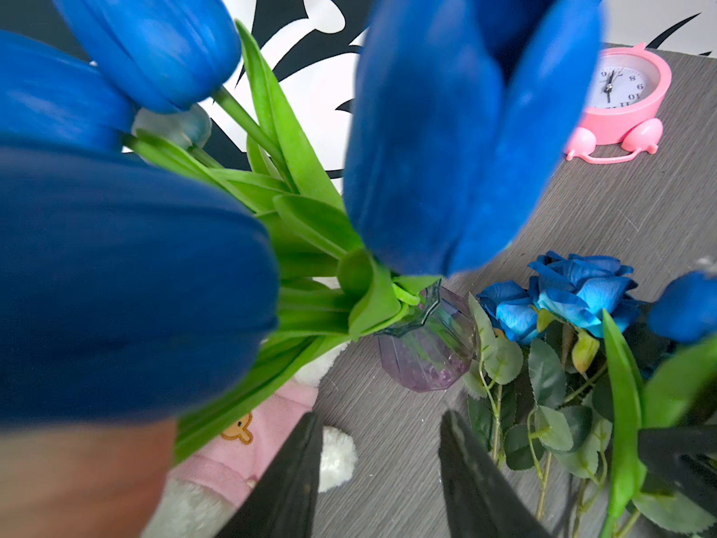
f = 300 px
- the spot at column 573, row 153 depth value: 335 millimetres.
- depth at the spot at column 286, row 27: 326 millimetres.
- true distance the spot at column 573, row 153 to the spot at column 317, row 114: 320 millimetres.
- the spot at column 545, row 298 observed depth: 212 millimetres.
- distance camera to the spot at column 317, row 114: 397 millimetres.
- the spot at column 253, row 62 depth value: 110 millimetres.
